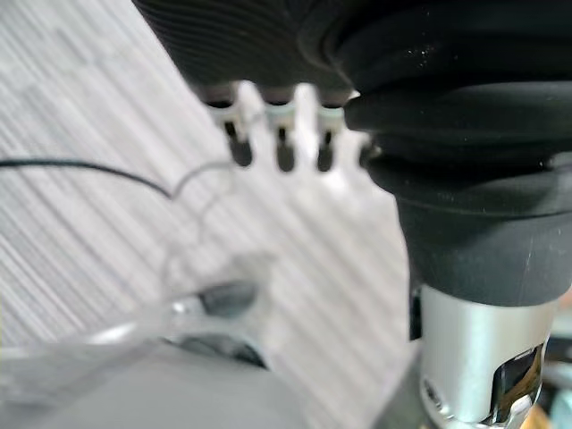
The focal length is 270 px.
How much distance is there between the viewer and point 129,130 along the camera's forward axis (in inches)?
22.42

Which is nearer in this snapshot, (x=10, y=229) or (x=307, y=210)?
(x=10, y=229)

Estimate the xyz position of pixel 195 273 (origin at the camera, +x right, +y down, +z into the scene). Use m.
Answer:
(-0.204, 0.108, 0.555)

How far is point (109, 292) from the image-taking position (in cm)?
49.2

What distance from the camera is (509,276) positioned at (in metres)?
0.06

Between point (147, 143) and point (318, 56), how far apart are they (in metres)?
0.61

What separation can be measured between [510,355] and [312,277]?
58.9 cm

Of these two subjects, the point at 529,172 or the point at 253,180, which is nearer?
the point at 529,172

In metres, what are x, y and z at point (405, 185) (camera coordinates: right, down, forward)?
(0.027, -0.009, 0.066)

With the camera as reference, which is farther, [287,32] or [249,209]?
[249,209]

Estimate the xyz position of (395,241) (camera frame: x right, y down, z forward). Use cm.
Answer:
(29.1, 5.7, 77.5)

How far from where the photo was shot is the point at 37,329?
44.4cm

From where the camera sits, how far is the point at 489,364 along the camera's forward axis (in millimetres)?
73

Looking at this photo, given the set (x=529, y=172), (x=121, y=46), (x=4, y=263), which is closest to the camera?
(x=529, y=172)

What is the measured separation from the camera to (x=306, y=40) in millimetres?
68

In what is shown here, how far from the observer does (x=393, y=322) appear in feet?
2.32

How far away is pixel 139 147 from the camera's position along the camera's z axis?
1.869ft

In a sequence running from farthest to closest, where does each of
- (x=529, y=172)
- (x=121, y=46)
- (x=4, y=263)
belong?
(x=121, y=46)
(x=4, y=263)
(x=529, y=172)

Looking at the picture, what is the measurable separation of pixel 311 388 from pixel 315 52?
66.5 centimetres

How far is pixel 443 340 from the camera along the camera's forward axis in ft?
0.26

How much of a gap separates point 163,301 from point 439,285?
0.55 m

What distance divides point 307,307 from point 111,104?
614 mm

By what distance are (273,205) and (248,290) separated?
0.21 m
